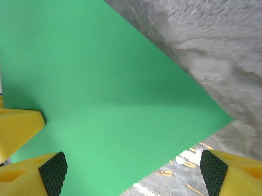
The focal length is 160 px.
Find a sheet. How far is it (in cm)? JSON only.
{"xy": [102, 94], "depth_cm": 12.0}
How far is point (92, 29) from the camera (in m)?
0.115
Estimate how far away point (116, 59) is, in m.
0.118
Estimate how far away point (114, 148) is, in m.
0.138
